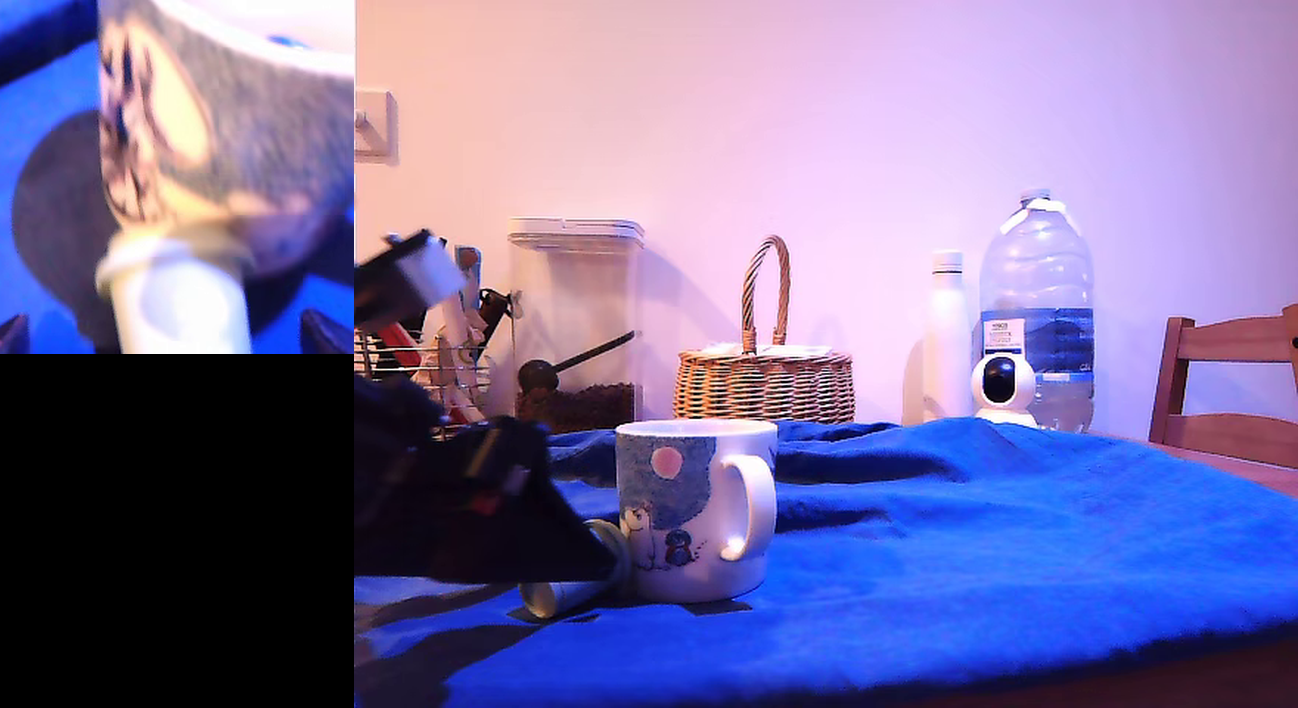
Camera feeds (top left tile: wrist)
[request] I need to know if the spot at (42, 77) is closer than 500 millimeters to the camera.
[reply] yes
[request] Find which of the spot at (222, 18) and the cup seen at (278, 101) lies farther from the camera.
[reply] the spot at (222, 18)
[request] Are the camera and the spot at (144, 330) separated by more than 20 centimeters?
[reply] no
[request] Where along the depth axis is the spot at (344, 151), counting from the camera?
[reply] 0.115 meters
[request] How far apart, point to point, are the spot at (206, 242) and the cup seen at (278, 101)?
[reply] 0.041 meters
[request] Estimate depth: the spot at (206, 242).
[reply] 0.131 meters
